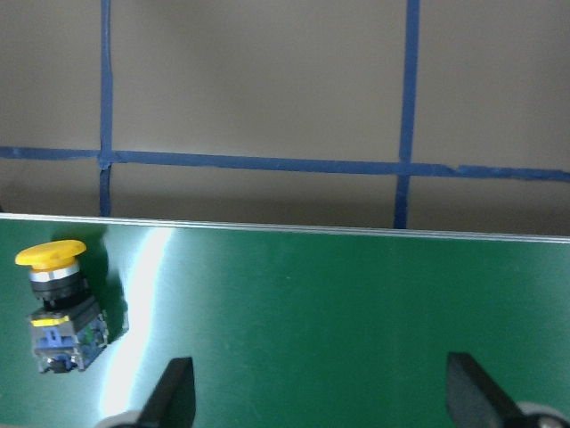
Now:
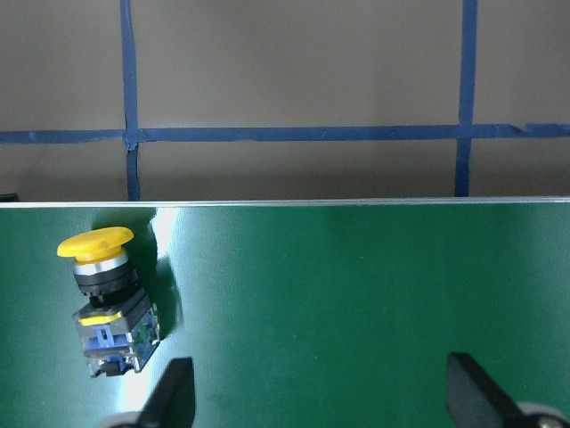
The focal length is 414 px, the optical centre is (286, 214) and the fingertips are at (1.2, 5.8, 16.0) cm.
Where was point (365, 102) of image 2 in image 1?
[316, 138]
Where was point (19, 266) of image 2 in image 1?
out of view
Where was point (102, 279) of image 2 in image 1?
[54, 286]
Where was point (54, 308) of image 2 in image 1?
[9, 310]
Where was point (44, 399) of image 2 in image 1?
out of view
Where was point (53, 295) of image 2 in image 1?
[9, 298]
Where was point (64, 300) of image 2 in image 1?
[19, 303]
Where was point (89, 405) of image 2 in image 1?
[39, 399]
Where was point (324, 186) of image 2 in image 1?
[275, 211]
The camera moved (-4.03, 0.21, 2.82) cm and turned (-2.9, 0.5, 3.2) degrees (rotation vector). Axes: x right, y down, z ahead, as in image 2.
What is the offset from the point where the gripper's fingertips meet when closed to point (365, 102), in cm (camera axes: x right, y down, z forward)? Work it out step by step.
Same point in image 1: (316, 138)
Lens distortion: small
Without the rotation = (316, 138) rotated by (2.9, -0.5, -3.2) degrees = (308, 115)
Disparity in x = 308 − 365 = -57 px
Pixels from centre = 308 − 286 = 22 px
Depth = (focal length × move right − pixels from centre × move ahead) ÷ disparity = (414 × (-4.03) − 22 × 2.82) ÷ (-57) = (-1668.42 − 62.04) ÷ (-57) = -1730.46 ÷ (-57) = 30.4 cm
Right of the camera = (x − centre x) × depth ÷ focal length = (365 − 286) × 30.4 ÷ 414 = 5.8 cm
Down from the camera = (y − centre y) × depth ÷ focal length = (102 − 214) × 30.4 ÷ 414 = -8.2 cm
Offset = (right, down, depth) − fingertips = (5.8, -8.2, 30.4) − (1.2, 5.8, 16.0) = (4.6, -14.0, 14.4) cm
Would the fingertips close on that exact spot? no
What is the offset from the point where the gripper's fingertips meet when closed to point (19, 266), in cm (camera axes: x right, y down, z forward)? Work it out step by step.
Same point in image 1: out of view, so can't triangulate
Depth by eye ≈ 25.5 cm
Right of the camera = (x − centre x) × depth ÷ focal length = (19 − 286) × 25.5 ÷ 414 = -16.4 cm
Down from the camera = (y − centre y) × depth ÷ focal length = (266 − 214) × 25.5 ÷ 414 = 3.2 cm
Offset = (right, down, depth) − fingertips = (-16.4, 3.2, 25.5) − (1.2, 5.8, 16.0) = (-17.6, -2.6, 9.5) cm
Would the fingertips close on that exact spot? no
